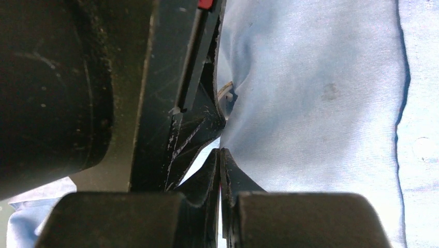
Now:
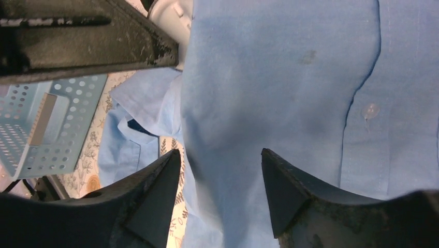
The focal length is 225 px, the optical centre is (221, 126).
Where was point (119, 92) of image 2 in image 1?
hidden
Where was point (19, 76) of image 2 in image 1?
moved
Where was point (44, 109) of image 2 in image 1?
out of view
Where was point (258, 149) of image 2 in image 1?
hidden
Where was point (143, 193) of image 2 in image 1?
on the gripper
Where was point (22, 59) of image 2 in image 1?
moved
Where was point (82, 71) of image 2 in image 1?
moved
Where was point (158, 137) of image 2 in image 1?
hidden
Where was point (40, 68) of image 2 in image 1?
moved
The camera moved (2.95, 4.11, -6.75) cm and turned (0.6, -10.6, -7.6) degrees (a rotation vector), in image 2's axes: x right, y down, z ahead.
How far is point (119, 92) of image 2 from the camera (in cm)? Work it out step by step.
Match in image 1: hidden, so can't triangulate
Depth by eye ≈ 31.2 cm
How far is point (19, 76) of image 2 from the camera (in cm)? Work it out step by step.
Match in image 1: it moved, so can't triangulate
Depth by eye ≈ 9.6 cm
